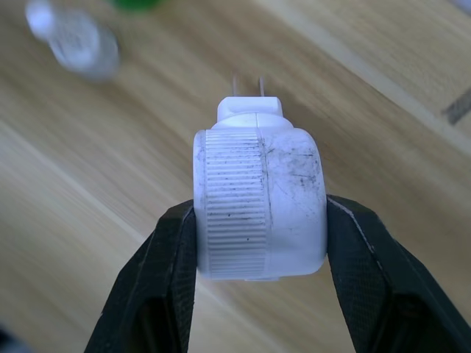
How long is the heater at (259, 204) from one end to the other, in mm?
67 mm
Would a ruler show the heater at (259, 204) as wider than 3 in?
nope
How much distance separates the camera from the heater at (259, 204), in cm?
8.6 cm
